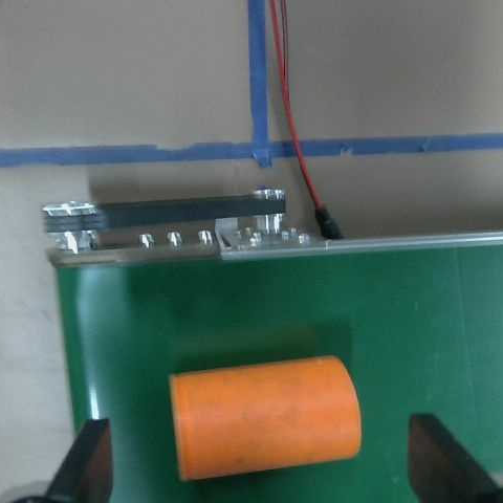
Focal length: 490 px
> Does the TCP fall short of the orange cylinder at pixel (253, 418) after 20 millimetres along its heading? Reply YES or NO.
YES
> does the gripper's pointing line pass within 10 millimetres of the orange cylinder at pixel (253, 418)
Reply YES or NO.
NO
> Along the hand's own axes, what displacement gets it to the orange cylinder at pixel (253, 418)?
3 millimetres to the right, 22 millimetres down and 54 millimetres forward
